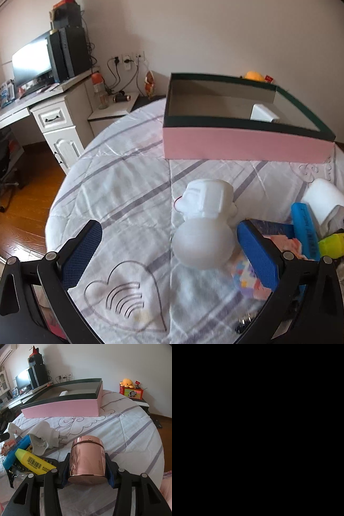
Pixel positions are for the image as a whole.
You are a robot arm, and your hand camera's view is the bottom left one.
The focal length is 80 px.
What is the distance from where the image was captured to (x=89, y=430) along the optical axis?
0.520 feet

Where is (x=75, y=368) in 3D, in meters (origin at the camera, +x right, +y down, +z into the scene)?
(-0.169, -0.943, 0.974)

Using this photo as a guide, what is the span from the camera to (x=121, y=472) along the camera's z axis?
0.218 feet

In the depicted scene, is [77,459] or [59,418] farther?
[59,418]

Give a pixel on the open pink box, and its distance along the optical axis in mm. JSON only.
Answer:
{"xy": [62, 410], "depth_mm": 200}

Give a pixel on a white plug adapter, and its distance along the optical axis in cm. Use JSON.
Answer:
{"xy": [45, 434], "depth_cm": 12.1}

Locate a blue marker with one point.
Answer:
(11, 457)

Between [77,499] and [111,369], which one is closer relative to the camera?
[77,499]

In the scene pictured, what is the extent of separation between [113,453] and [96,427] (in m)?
0.066

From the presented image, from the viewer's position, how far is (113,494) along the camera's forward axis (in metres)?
0.072

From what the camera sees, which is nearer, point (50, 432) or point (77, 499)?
point (77, 499)

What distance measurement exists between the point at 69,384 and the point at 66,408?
245 mm

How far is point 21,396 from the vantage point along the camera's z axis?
33.59 inches

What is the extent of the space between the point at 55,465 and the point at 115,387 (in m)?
1.313

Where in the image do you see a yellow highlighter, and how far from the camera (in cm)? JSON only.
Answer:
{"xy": [35, 461], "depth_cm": 9.7}

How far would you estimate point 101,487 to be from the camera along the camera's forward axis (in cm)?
8.2

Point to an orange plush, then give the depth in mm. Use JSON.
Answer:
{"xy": [127, 383], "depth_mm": 840}

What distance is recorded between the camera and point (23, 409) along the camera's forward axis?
0.739ft

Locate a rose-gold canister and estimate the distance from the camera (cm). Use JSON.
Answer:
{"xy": [87, 458], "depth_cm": 8.1}

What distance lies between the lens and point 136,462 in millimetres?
96

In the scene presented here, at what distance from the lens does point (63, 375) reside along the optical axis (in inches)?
42.24

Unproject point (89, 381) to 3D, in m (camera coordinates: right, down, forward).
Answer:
(0.017, -0.225, 0.334)

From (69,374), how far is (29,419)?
116.3 centimetres
